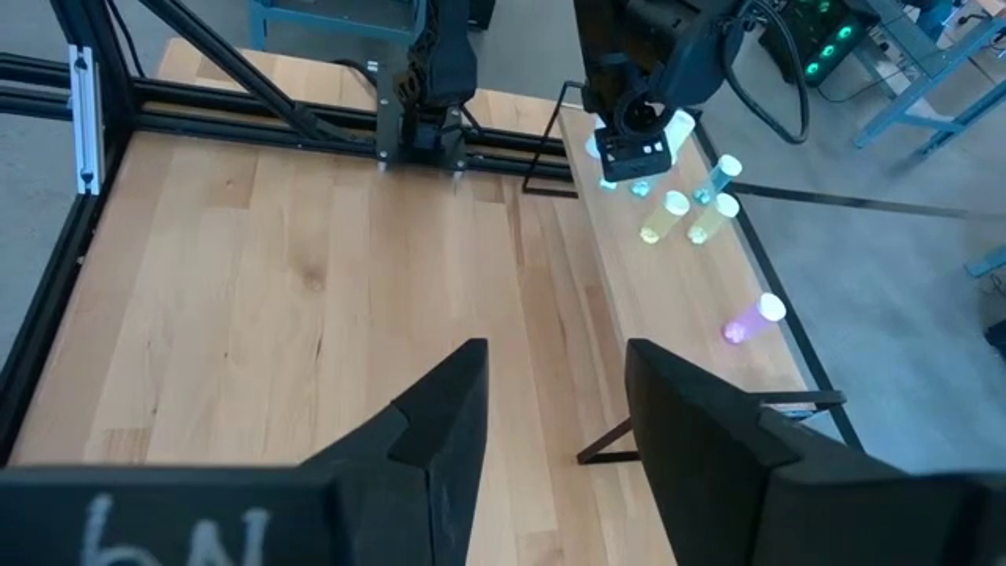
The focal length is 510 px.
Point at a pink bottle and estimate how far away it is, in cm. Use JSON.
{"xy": [766, 312], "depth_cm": 47.0}
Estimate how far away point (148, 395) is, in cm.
46.7
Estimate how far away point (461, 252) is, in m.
0.664
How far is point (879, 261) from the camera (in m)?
2.543
